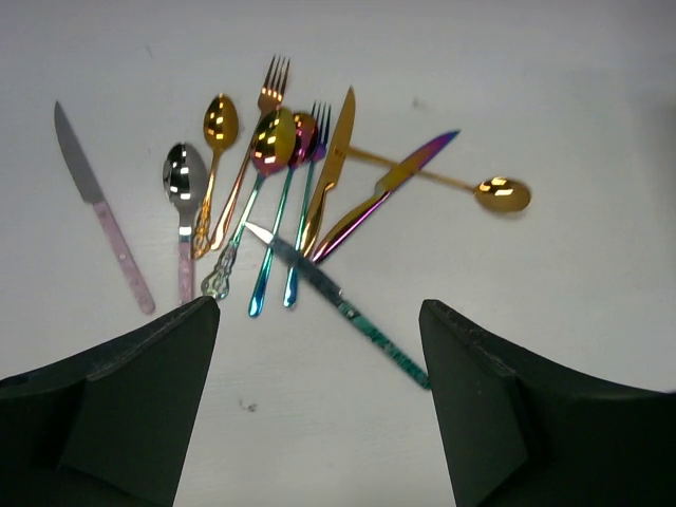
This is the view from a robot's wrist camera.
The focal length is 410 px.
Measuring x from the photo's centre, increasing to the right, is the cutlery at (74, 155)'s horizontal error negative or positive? negative
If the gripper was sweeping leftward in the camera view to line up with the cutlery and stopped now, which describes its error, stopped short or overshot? stopped short
